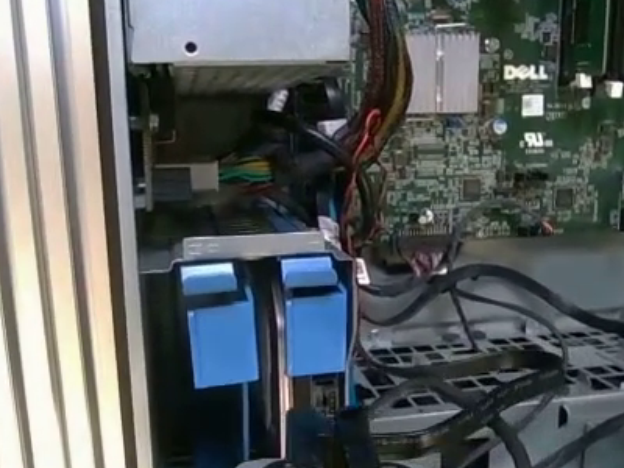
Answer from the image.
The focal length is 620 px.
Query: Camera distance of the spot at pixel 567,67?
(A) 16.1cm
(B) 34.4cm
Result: (B)
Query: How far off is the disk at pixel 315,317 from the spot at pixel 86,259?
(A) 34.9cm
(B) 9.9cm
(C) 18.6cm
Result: (C)
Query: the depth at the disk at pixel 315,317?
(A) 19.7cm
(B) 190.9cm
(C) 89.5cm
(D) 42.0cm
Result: (A)
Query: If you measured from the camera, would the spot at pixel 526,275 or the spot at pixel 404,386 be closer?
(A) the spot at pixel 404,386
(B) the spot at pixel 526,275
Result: (A)
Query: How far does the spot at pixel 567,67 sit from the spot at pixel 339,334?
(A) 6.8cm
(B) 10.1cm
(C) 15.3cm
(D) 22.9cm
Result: (D)
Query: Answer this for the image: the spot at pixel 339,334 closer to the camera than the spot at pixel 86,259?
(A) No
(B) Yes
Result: (B)
